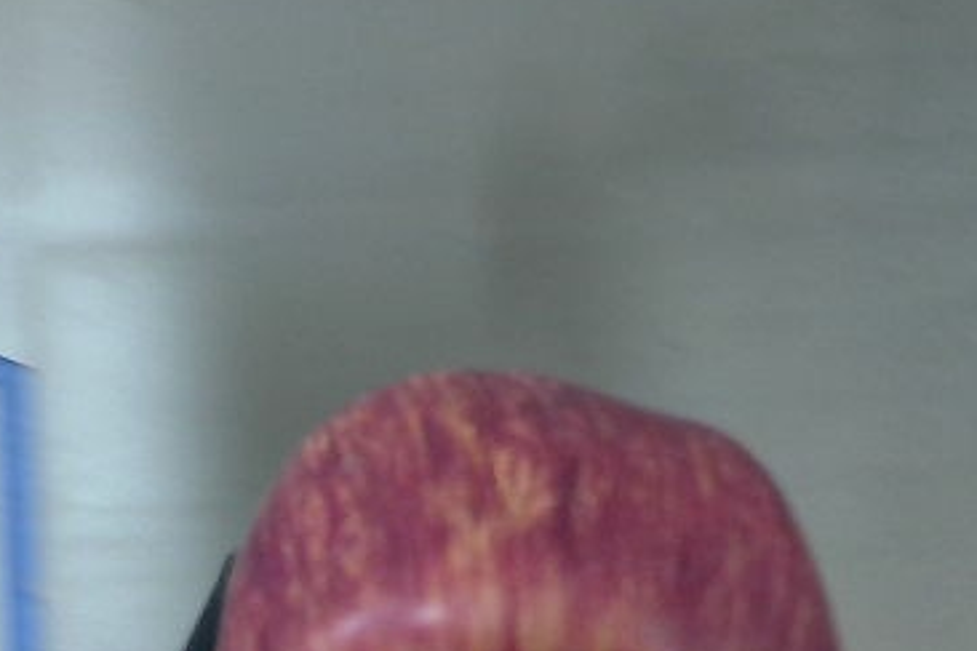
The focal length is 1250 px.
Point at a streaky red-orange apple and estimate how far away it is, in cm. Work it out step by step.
Location: (524, 620)
Edge pixels: (222, 614), (828, 614)
Size in pixels = 828 - 222 = 606 px
Real size: about 5.7 cm
Distance from the camera = focal length * real size / size in pixels = 1250 * 5.7 / 606 = 11.8 cm
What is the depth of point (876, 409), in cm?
28.5
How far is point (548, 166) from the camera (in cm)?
27.9
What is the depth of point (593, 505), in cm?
11.5
